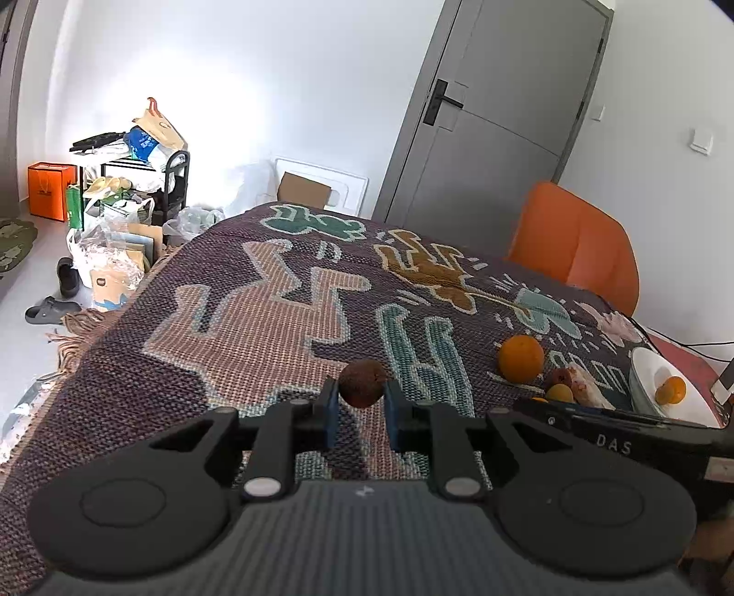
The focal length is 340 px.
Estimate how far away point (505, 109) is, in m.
1.368
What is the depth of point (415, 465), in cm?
17.6
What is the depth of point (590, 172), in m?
1.286
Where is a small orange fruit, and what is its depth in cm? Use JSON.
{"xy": [521, 356], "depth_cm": 25.3}
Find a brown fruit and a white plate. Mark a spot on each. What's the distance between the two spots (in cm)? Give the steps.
Brown fruit: pixel (363, 377), depth ≈ 14.1 cm
White plate: pixel (651, 369), depth ≈ 32.4 cm
Gap across the image ≈ 38.1 cm
Depth gap = 32.4 - 14.1 = 18.3 cm
Straight-line distance = √(gap across the image² + depth gap²) = √(38.1² + 18.3²) = 42.3 cm
